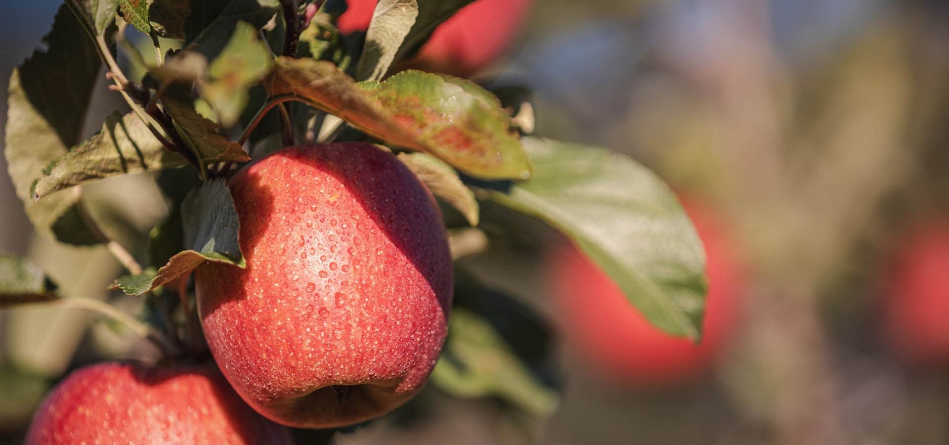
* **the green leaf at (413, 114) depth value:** 31.8 centimeters
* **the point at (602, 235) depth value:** 46.1 centimeters
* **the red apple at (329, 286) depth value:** 35.2 centimeters
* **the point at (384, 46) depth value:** 37.8 centimeters
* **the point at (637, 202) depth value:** 46.9 centimeters
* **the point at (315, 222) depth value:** 35.5 centimeters
